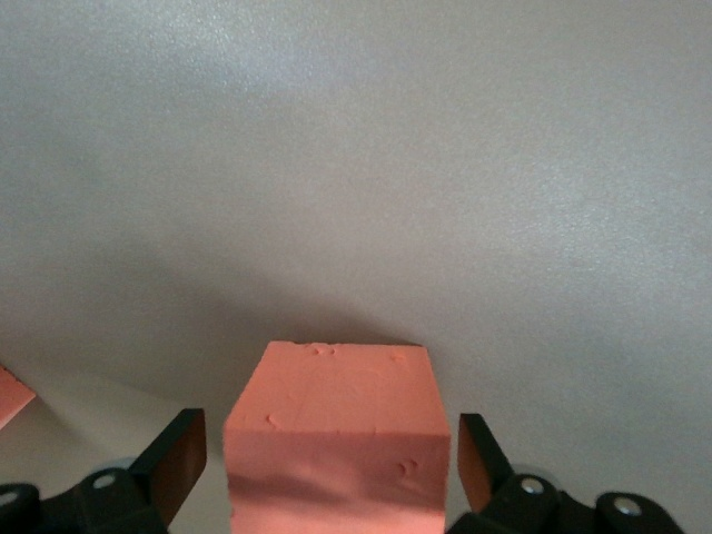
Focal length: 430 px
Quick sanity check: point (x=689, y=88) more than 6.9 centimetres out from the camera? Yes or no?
Yes
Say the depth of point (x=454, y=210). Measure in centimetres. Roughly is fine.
About 16 centimetres.
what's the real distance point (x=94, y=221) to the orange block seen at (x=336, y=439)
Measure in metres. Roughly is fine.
They're about 0.12 metres apart.
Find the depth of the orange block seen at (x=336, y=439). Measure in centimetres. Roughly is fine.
Around 12 centimetres.
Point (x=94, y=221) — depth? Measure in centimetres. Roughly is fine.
16 centimetres from the camera.
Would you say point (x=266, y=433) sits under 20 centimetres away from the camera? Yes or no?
Yes
